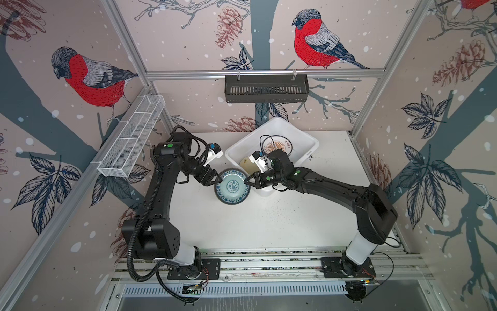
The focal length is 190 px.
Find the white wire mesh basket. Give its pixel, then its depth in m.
(123, 153), 0.739 m
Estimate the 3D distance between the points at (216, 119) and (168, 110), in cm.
28.9
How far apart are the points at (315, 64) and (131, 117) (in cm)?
89.5
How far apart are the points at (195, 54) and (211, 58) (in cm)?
7.5
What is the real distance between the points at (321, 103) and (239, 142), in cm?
55.1
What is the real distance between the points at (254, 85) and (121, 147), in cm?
65.1
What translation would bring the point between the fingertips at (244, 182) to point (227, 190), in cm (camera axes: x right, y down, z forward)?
-7.1, 3.5, -1.1
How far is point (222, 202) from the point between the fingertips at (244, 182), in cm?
12.2
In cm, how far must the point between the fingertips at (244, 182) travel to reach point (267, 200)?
21.2
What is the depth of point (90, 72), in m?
0.664
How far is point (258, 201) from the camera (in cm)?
93.7
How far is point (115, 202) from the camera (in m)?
0.778
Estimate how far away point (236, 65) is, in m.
0.948
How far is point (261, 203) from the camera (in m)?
0.947
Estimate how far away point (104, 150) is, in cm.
67.9
